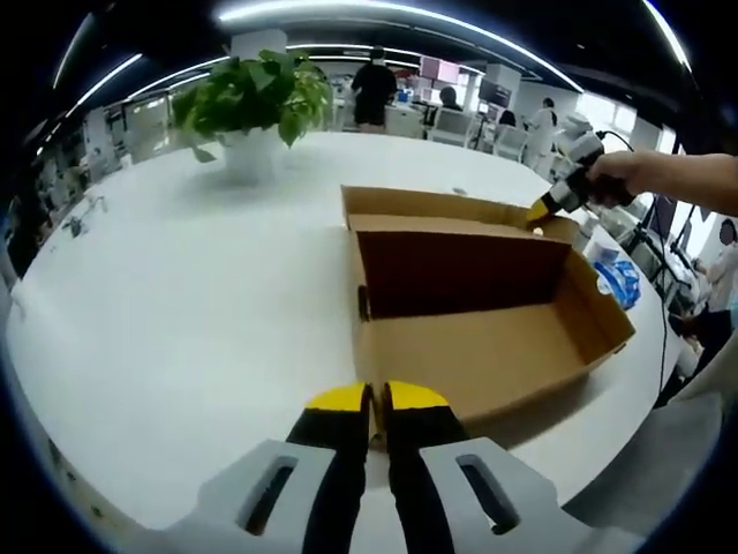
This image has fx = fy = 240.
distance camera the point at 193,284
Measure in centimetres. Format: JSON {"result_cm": 24}
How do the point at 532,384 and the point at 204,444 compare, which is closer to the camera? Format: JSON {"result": "point at 204,444"}
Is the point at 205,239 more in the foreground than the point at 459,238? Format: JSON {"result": false}
